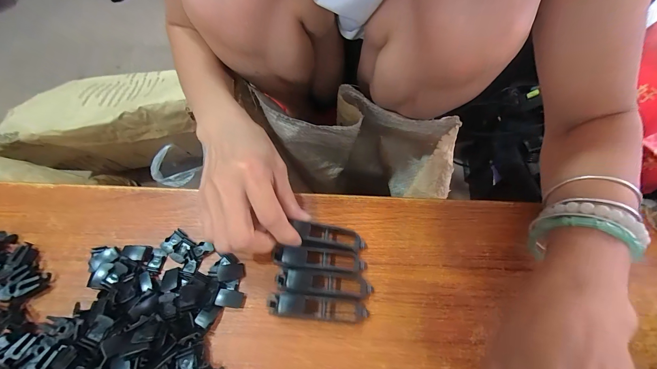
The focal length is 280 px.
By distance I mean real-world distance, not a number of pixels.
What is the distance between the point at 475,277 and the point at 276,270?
6.66 inches

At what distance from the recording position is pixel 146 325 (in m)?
0.20

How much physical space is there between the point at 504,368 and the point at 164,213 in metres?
0.28

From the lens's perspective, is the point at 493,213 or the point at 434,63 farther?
the point at 493,213

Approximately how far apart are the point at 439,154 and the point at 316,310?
0.22 metres

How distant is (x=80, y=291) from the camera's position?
0.22 m

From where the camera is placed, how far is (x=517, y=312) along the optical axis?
16.8 cm

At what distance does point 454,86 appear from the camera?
0.23m

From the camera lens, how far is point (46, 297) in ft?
0.71

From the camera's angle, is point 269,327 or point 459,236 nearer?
point 269,327

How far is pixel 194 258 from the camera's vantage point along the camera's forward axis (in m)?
0.23

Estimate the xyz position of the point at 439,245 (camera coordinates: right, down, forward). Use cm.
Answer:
(9.8, 5.4, 24.3)

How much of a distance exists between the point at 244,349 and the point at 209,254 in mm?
80

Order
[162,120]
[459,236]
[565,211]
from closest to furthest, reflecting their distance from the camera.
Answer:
[565,211]
[459,236]
[162,120]

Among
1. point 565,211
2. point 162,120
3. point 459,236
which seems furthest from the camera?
point 162,120

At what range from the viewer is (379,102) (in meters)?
0.34

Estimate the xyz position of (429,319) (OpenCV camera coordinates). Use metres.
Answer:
(0.081, 0.107, 0.219)

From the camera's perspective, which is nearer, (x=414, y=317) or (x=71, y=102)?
(x=414, y=317)

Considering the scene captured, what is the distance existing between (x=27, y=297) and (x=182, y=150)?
2.092 ft

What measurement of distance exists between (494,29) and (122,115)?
752 millimetres

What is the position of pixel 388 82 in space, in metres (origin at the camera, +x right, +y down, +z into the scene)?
(0.060, -0.103, 0.279)

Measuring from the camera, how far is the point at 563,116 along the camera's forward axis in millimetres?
250

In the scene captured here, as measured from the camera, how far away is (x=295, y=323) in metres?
0.21
